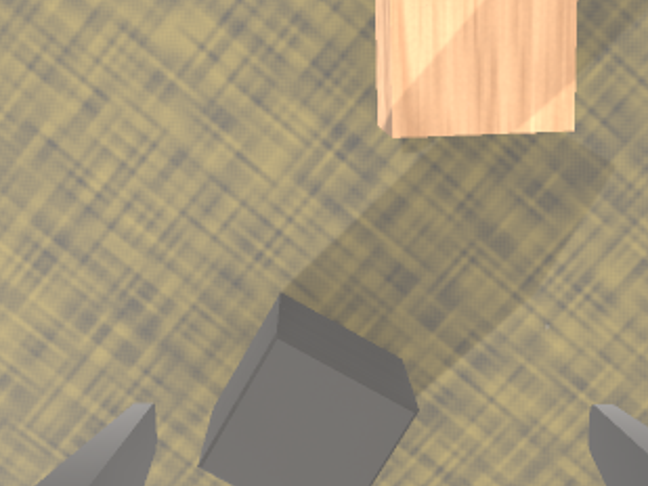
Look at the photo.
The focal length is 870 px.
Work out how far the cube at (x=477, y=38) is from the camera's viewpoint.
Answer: 14.8 cm
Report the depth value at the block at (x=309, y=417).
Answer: 16.2 cm
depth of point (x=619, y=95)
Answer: 18.2 cm
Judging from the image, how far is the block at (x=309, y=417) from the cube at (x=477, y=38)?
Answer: 7.4 cm
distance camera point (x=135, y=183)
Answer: 18.3 cm
